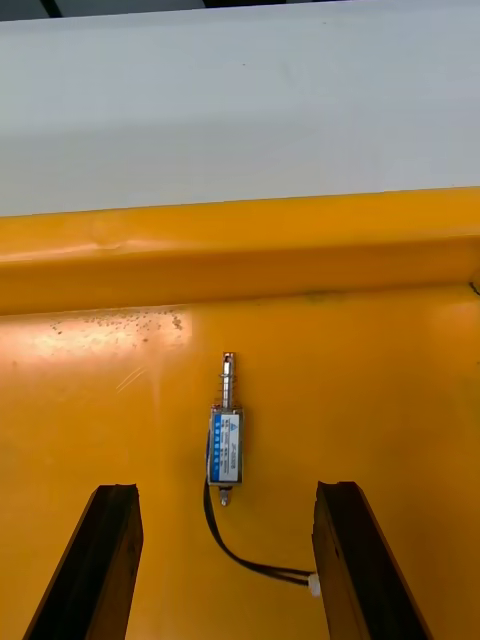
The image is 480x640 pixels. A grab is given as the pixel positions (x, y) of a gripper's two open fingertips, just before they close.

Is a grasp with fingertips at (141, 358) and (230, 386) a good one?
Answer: No

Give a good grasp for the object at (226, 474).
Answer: [[185, 413], [266, 414]]

